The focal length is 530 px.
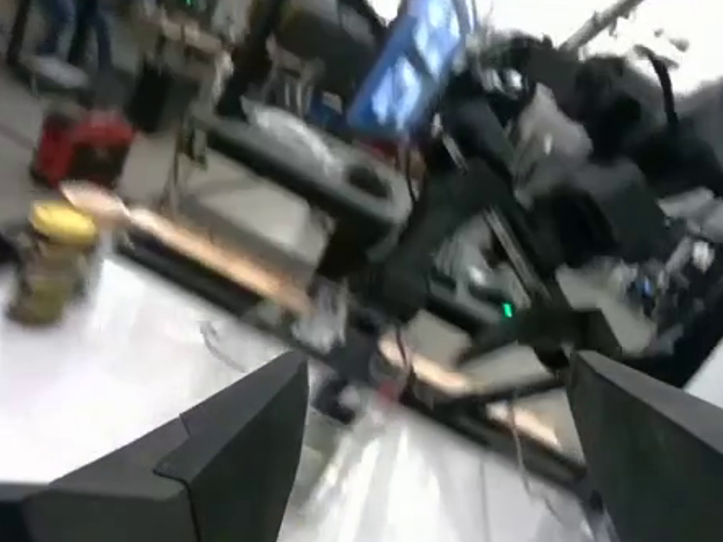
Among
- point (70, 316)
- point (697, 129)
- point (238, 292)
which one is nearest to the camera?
point (697, 129)

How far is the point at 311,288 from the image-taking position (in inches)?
33.50

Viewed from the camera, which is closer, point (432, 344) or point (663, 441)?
point (663, 441)

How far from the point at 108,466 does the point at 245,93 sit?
1097 mm

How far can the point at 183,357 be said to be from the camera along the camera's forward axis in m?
0.57

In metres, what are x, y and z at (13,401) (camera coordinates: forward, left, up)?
(0.423, 0.271, -0.102)

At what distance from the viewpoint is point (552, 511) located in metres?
0.62

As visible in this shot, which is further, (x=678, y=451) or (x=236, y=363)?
(x=236, y=363)

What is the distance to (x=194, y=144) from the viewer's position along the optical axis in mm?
1111

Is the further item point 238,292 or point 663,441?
point 238,292

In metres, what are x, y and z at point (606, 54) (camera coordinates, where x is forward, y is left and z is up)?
(0.390, -0.186, 0.164)

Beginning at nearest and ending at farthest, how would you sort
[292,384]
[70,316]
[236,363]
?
[292,384], [70,316], [236,363]

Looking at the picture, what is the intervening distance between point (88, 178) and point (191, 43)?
1.57m

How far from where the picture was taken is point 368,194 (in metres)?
1.04

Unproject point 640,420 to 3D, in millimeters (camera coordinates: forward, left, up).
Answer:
(77, -43, -23)

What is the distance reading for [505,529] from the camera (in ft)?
1.80

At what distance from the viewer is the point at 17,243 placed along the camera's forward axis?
57.0cm

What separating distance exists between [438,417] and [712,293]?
371 millimetres

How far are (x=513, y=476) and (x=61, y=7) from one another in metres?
4.61

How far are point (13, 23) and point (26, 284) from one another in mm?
4653

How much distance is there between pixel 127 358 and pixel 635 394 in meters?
0.53

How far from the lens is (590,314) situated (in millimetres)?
334

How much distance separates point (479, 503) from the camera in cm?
57.8
